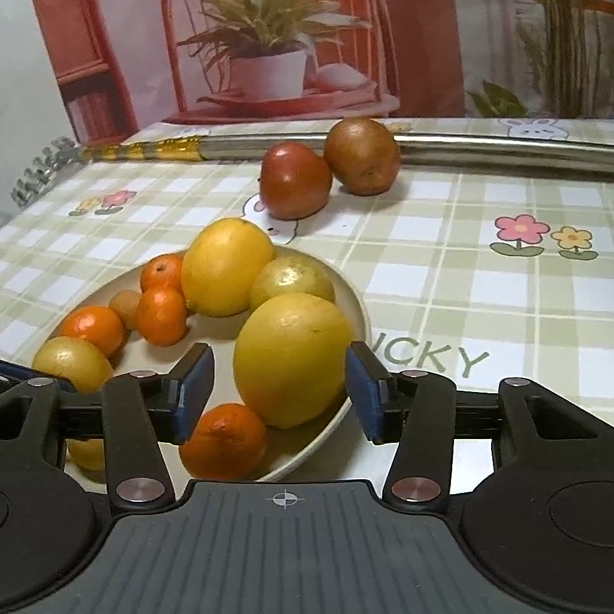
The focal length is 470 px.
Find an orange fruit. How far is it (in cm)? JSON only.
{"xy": [97, 323], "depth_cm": 26.2}
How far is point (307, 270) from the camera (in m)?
0.251
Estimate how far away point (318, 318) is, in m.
0.195
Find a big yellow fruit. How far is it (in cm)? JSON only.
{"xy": [288, 357], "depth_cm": 18.7}
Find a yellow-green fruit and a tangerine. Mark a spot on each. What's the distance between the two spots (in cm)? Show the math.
Yellow-green fruit: pixel (295, 273), depth ≈ 24.9 cm
Tangerine: pixel (160, 307), depth ≈ 26.2 cm
Difference across the image ≈ 8.0 cm
Depth difference = 26.2 − 24.9 = 1.3 cm
Total distance = √(difference across the image² + depth difference²) = √(8.0² + 1.3²) = 8.1 cm
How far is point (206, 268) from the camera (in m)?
0.267
